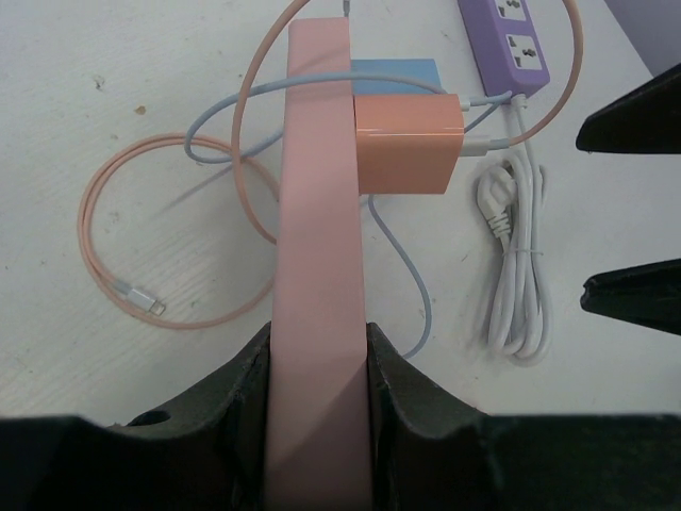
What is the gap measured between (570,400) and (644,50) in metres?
0.48

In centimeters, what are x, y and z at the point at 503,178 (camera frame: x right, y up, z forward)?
(12.4, 6.4, 32.7)

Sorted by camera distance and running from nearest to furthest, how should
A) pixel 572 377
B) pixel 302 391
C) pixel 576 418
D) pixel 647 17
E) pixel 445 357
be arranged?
pixel 576 418
pixel 302 391
pixel 445 357
pixel 572 377
pixel 647 17

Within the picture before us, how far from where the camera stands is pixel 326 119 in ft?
0.50

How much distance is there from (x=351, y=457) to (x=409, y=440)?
47 millimetres

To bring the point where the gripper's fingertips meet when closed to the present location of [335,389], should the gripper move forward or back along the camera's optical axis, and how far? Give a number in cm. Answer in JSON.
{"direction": "back", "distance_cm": 4.1}

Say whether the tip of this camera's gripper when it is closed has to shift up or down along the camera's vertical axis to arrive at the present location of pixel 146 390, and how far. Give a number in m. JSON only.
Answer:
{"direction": "down", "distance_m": 0.048}

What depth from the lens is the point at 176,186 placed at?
255 mm

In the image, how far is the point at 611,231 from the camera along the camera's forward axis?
0.42 m

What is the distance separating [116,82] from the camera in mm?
253

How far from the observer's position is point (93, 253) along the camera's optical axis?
0.23 metres

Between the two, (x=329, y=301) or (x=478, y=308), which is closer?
(x=329, y=301)

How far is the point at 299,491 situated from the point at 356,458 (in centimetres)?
1.6

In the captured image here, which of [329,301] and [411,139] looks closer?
[329,301]

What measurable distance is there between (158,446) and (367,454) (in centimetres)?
6.6

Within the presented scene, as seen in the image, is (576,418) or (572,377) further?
(572,377)

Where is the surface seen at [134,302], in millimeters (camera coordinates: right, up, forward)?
(-121, -25, 233)

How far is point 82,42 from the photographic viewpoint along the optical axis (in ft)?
0.82

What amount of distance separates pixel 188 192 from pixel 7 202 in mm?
92

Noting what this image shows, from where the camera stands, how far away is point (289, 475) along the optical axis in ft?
0.33

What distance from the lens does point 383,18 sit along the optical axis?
349mm

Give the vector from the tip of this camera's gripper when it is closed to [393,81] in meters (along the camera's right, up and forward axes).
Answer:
(0.028, 0.100, 0.028)

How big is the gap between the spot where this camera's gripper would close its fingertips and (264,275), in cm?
12.7

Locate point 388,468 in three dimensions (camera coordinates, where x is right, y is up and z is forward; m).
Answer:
(0.009, -0.043, 0.085)

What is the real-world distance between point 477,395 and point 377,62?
0.24 m

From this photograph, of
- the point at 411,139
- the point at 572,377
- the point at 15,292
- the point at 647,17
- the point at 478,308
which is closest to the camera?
the point at 411,139

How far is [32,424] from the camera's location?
0.03m
